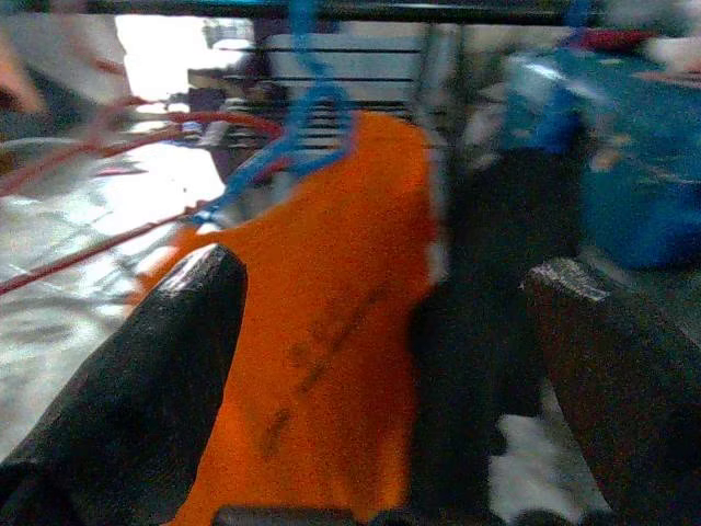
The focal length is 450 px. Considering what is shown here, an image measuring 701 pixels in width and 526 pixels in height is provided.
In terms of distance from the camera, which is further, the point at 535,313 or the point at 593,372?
the point at 535,313

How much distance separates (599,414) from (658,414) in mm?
14

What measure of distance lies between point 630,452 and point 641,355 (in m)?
0.016

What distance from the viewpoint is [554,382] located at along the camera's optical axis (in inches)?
3.70

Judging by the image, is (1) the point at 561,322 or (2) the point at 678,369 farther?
(1) the point at 561,322

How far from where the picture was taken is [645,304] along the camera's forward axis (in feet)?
0.252

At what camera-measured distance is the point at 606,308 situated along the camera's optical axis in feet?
0.250

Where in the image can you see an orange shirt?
(330,330)

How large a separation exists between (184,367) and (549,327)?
7.3 cm

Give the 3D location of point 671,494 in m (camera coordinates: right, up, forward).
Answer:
(0.047, -0.034, 0.065)

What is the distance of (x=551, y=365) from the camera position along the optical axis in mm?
95

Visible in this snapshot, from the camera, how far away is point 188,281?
3.21 inches

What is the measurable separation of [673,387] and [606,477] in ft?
0.079

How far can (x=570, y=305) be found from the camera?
8.6 cm

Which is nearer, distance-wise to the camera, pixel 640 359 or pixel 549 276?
pixel 640 359

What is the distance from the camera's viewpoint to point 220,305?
8.4 cm

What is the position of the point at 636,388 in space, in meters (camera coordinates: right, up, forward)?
(0.044, -0.020, 0.068)

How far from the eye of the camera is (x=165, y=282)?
8.3 cm
